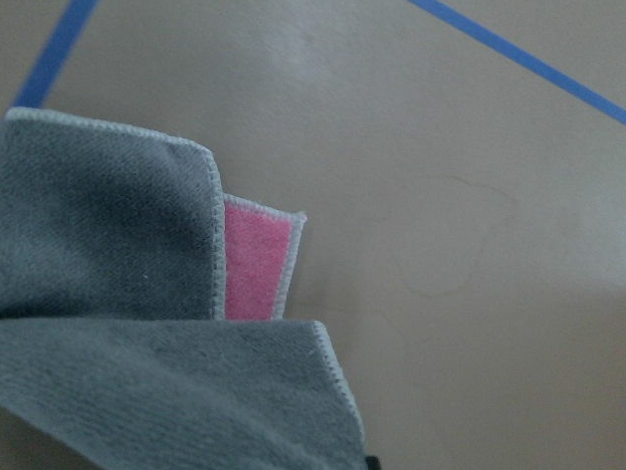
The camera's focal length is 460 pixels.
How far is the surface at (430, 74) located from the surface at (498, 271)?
approx 11.9 cm
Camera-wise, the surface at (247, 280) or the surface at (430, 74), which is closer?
The surface at (247, 280), by the look of it.
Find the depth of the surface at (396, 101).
The camera is 25.3 cm from the surface at (396, 101).
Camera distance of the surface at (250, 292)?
21.0 cm from the camera.
